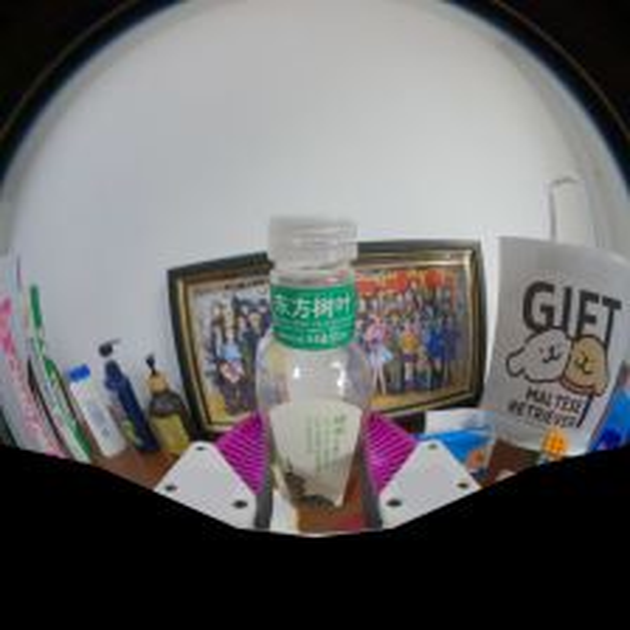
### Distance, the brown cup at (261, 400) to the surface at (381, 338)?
I can't answer that: there isn't a brown cup in the photo.

### From where this photo was taken, how far away is the pale wall at (254, 142)?
That's 16.0 in.

### How far away does the surface at (448, 338) sit from the point where this was shot?
Maybe 16.7 in.

